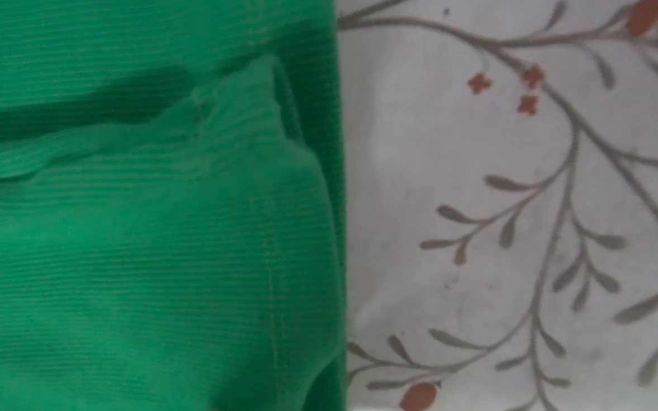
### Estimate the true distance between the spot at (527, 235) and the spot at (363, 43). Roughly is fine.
about 2 in

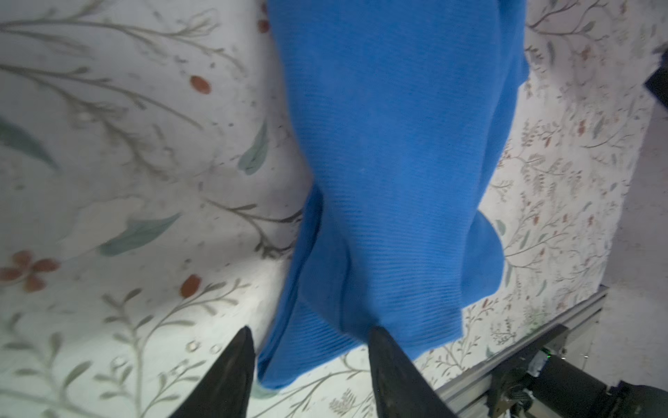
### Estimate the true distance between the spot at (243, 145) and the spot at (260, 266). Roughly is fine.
about 2 in

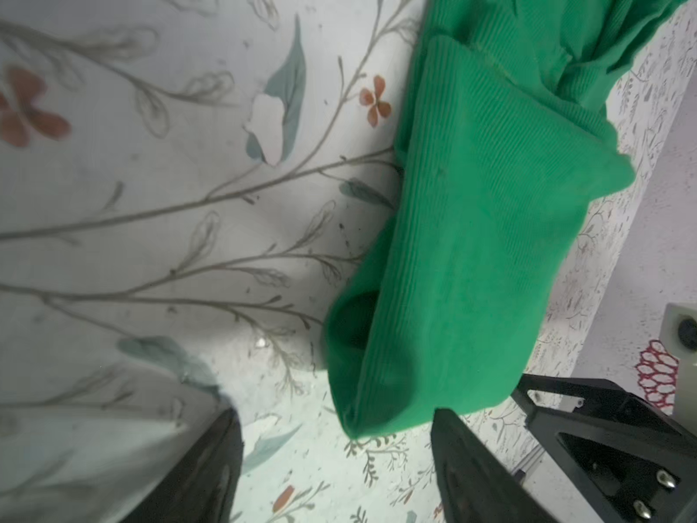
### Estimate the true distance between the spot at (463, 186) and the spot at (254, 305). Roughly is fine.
about 3 in

